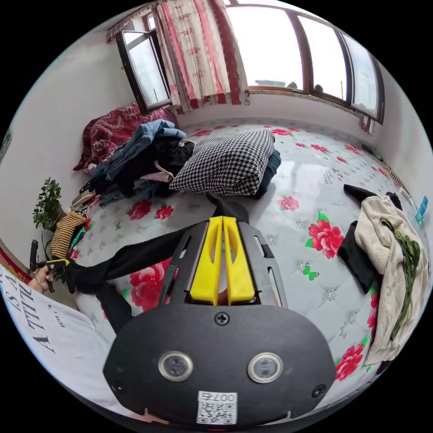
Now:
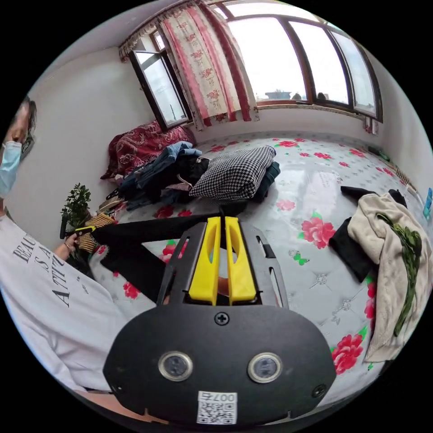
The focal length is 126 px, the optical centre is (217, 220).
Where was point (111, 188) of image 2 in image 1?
[84, 180]
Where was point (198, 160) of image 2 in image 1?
[181, 144]
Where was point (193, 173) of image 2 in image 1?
[174, 160]
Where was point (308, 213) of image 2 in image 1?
[313, 214]
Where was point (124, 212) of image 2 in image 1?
[97, 208]
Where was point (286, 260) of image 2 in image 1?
[294, 274]
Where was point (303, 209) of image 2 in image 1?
[307, 208]
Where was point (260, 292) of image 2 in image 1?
on the gripper
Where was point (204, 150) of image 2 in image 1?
[188, 134]
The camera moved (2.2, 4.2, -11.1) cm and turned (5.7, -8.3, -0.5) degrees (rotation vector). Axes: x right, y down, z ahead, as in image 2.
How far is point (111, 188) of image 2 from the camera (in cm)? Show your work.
In image 1: (84, 180)
Lens distortion: too large to triangulate
Estimated depth ≈ 120.3 cm
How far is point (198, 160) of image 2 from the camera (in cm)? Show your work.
In image 1: (181, 144)
Lens distortion: too large to triangulate
Estimated depth ≈ 66.5 cm
